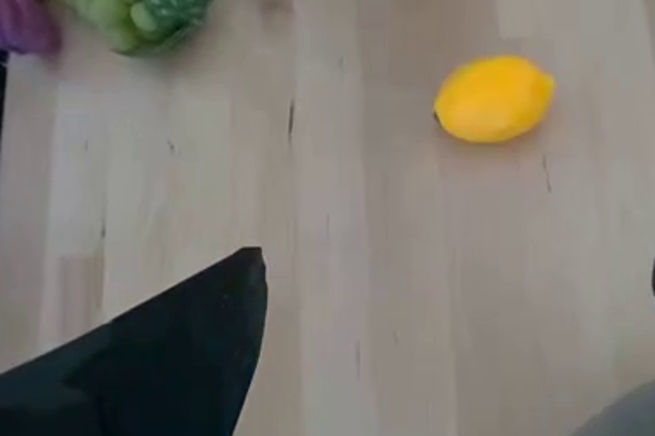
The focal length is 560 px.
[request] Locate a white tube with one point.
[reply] This image doesn't seem to have a white tube in it.
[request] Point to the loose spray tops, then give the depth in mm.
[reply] I can't tell, because I don't see any loose spray tops.
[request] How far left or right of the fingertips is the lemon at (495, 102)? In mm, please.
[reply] Should be 36 millimetres to the right.
